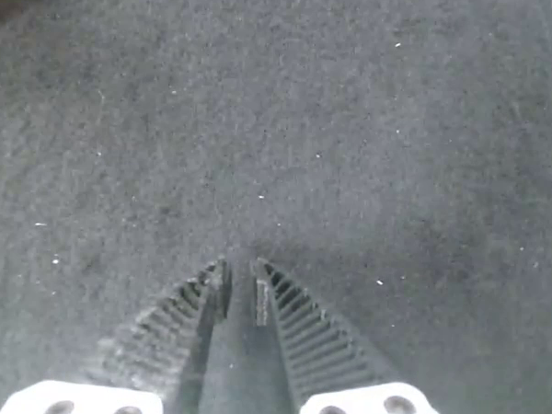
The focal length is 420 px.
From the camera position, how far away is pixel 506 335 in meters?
0.142

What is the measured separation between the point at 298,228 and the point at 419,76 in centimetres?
7.0

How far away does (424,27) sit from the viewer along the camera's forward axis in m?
0.148

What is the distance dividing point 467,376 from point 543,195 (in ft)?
0.219

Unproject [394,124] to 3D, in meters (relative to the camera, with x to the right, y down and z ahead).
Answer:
(0.039, -0.027, 0.137)

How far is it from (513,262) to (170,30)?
5.47 inches

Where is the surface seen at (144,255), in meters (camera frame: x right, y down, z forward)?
(-0.041, 0.015, 0.131)

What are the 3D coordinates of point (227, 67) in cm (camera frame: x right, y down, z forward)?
(-1.6, -4.5, 13.5)

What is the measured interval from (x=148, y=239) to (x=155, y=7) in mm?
77

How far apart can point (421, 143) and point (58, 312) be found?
5.02 inches

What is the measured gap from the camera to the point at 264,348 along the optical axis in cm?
13.1

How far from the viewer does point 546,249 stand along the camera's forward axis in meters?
0.145

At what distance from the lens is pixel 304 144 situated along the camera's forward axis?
133mm

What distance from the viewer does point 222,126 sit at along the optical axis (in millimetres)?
132

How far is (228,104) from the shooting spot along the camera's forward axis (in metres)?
0.133

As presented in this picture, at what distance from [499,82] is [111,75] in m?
0.132

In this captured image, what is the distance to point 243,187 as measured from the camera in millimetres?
131

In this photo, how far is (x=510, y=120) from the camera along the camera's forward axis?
0.484 ft
